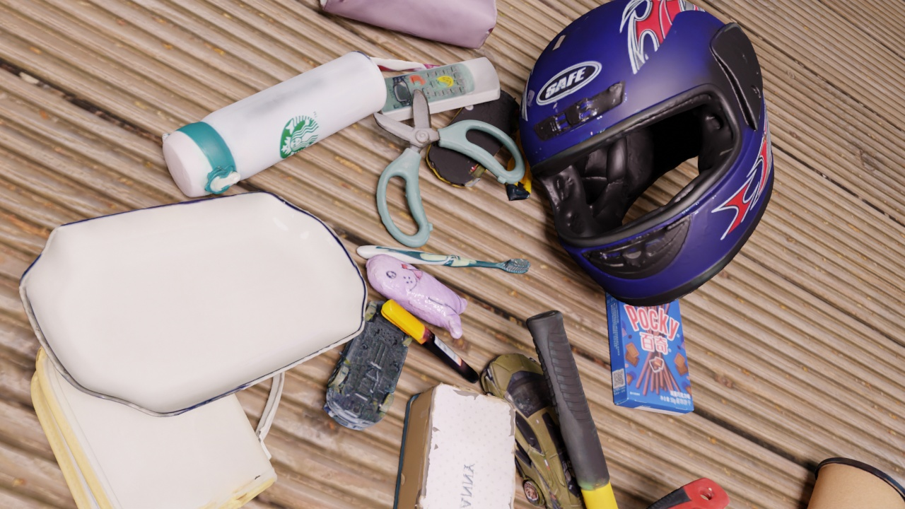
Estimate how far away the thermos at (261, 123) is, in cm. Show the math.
Edge pixels: (170, 174), (382, 75)
Physical size parallel to the image plane: about 22.2 cm
Apparent size = sqrt((382 - 170)^2 + (174 - 75)^2) = 234 px
Focal length: about 650 px
Distance = focal length * physical size / apparent size = 650 * 22.2 / 234 = 61.7 cm
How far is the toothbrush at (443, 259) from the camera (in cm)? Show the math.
Edge pixels: (356, 251), (530, 267)
Physical size parallel to the image plane: about 17.7 cm
Apparent size = sqrt((530 - 356)^2 + (267 - 251)^2) = 175 px
Distance = focal length * physical size / apparent size = 650 * 17.7 / 175 = 65.7 cm
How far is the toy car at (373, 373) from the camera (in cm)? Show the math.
Edge pixels: (382, 302), (329, 416)
Physical size parallel to the image plane: about 10.9 cm
Apparent size = sqrt((382 - 329)^2 + (416 - 302)^2) = 126 px
Distance = focal length * physical size / apparent size = 650 * 10.9 / 126 = 56.2 cm
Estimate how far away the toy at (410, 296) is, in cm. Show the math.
Edge pixels: (366, 261), (460, 321)
Physical size parallel to the image plane: about 10.4 cm
Apparent size = sqrt((460 - 366)^2 + (321 - 261)^2) = 112 px
Distance = focal length * physical size / apparent size = 650 * 10.4 / 112 = 60.4 cm
